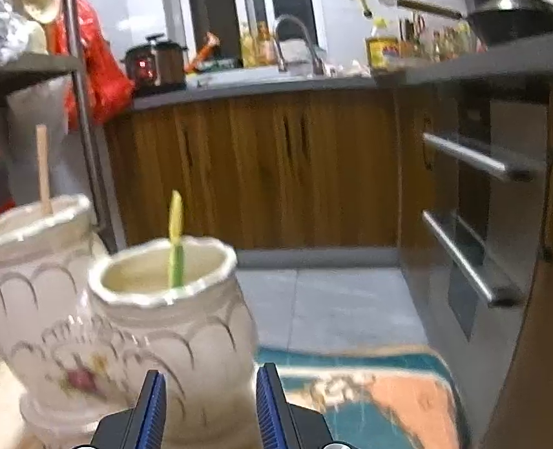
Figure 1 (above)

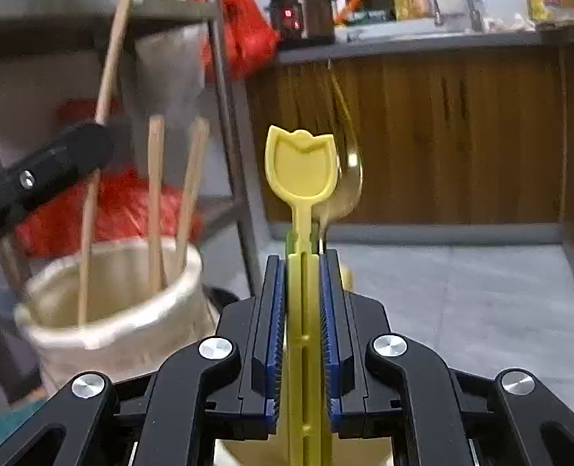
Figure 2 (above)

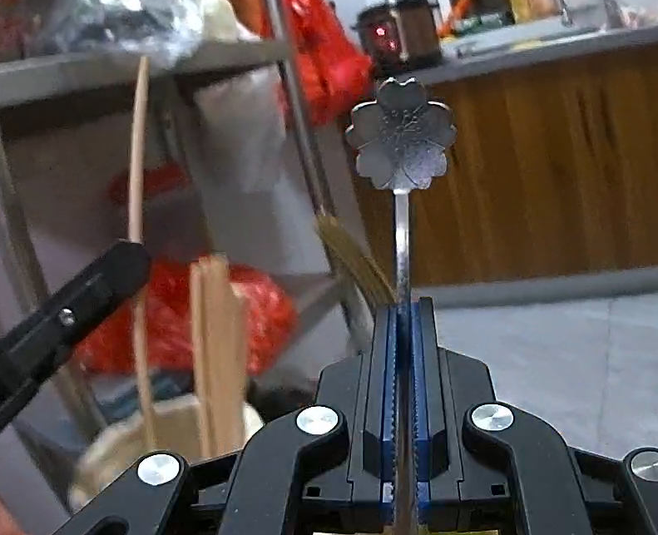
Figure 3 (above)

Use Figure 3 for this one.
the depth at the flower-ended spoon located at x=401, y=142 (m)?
About 0.13 meters.
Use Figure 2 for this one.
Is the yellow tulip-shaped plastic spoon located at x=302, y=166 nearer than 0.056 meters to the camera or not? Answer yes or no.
No.
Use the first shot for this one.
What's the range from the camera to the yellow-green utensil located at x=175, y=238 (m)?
About 0.23 meters.
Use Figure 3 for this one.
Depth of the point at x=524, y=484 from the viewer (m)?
About 0.07 meters.
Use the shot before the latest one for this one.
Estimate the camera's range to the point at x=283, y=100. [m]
About 1.55 meters.
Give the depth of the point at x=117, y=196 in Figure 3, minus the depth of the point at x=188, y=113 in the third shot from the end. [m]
-0.65 meters.
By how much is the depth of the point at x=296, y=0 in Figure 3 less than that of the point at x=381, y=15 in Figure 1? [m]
0.54 meters.
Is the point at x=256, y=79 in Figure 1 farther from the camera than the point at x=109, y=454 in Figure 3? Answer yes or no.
Yes.
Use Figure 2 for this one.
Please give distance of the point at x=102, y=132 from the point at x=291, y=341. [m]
About 0.11 meters.
